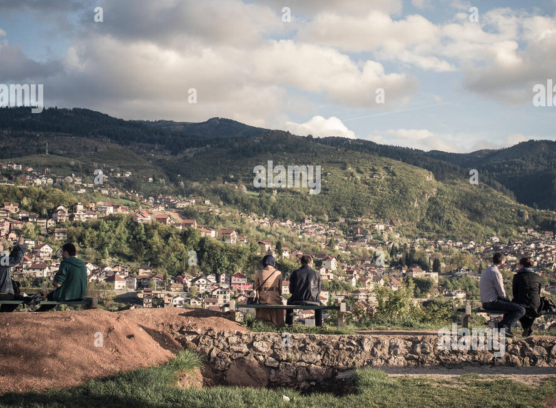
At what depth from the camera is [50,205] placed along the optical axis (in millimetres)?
68990

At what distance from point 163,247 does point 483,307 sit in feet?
178

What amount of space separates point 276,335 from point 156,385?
111 inches

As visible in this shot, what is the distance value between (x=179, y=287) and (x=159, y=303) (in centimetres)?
1331

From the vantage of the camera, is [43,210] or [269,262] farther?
[43,210]

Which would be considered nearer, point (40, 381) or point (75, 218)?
point (40, 381)

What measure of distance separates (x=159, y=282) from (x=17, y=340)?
3982 cm

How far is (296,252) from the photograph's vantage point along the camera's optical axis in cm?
7815

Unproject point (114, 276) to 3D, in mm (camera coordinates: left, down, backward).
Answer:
(14765, 6577, -42635)

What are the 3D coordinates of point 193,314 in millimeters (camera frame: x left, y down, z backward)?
(1691, 2225, -9419)

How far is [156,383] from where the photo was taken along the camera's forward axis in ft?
20.6

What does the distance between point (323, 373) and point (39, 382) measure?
4.41 metres

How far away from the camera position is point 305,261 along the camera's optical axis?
9.72 metres

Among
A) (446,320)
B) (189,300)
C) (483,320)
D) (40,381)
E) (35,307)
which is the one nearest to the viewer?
(40,381)

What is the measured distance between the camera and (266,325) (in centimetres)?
932

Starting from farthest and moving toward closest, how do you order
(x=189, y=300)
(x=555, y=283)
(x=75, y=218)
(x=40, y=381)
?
1. (x=75, y=218)
2. (x=555, y=283)
3. (x=189, y=300)
4. (x=40, y=381)

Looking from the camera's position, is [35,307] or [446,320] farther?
[446,320]

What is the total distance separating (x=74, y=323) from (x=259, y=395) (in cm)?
320

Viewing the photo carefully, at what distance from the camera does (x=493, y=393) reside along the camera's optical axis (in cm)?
667

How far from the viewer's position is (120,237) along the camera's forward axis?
61646 mm

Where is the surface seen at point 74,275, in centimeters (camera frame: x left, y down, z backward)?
(368, 130, -853)

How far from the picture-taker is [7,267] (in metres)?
8.83

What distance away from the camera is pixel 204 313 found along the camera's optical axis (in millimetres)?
9517
